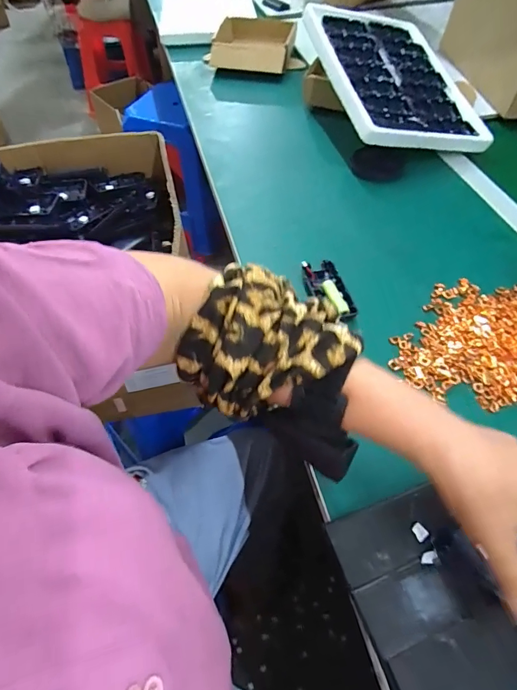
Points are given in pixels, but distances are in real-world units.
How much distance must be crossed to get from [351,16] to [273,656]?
1.290m

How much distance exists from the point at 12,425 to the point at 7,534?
51 millimetres

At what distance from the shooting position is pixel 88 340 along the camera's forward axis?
21.9cm

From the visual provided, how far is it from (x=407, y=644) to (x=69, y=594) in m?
0.249

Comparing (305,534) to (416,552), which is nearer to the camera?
(416,552)

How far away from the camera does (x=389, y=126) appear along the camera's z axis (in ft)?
1.922

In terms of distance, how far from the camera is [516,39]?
2.540 feet

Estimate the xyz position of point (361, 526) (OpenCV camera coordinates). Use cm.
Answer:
(8.2, 14.6, 33.9)

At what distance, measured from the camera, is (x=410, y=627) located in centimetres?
31.2

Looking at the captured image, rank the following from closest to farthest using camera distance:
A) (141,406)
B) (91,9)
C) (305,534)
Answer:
(141,406) < (305,534) < (91,9)

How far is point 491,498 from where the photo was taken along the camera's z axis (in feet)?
0.818

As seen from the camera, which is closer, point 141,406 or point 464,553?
point 464,553

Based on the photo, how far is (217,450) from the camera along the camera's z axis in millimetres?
641

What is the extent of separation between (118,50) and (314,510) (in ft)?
7.747

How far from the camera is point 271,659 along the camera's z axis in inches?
35.40

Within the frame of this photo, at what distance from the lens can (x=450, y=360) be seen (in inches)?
17.78

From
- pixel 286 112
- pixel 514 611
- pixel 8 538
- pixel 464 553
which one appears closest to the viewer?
pixel 8 538

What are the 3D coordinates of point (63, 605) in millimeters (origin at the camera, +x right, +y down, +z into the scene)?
(-86, 113, 178)

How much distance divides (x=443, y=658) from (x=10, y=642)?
287 millimetres

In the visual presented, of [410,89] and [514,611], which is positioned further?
[410,89]

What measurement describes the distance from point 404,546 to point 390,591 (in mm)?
34

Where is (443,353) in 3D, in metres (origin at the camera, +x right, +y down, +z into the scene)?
(0.205, 0.008, 0.458)

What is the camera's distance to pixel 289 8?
1064mm
